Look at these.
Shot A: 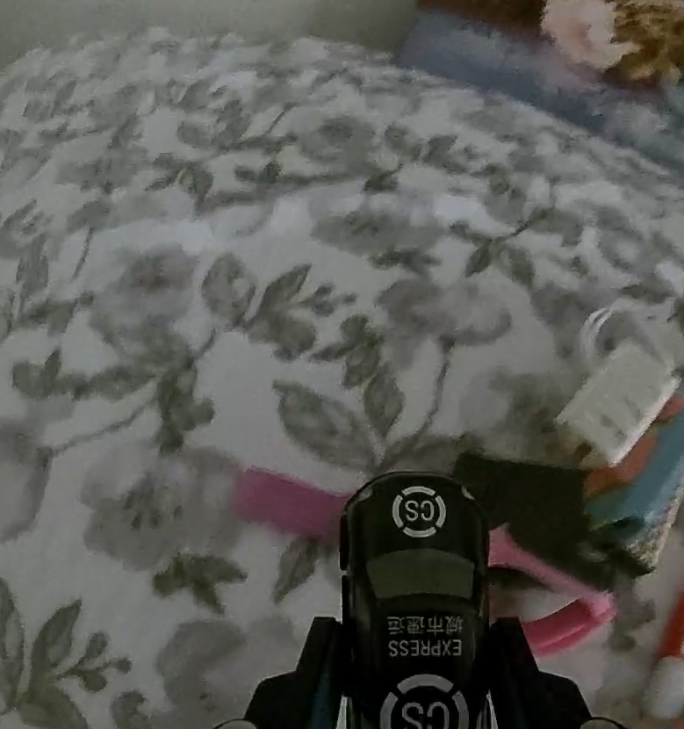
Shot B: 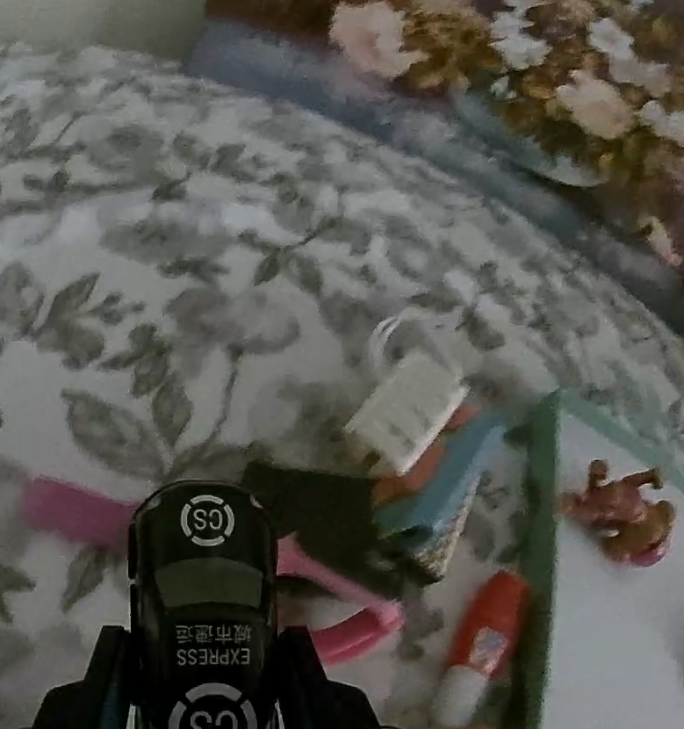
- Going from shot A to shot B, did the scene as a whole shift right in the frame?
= no
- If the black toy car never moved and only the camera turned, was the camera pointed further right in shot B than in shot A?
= yes
